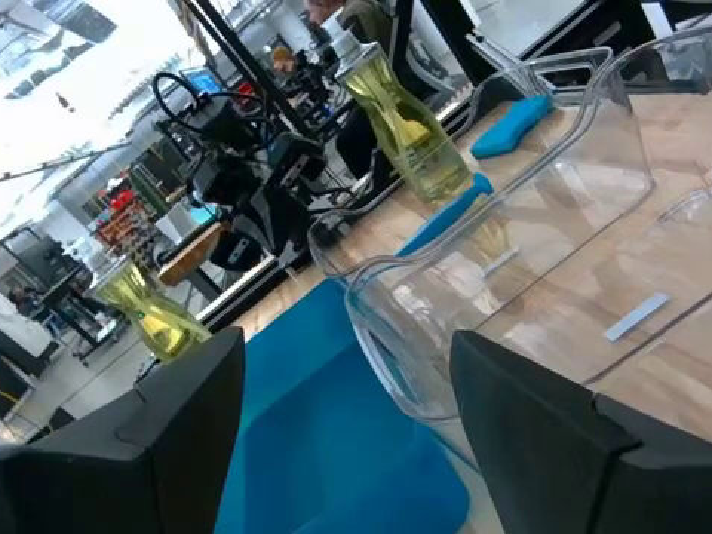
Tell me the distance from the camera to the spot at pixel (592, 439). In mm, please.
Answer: 66
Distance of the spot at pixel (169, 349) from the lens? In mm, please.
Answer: 627
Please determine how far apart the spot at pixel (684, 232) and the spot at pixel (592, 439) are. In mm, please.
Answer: 327
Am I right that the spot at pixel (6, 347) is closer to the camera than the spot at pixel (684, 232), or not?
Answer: no
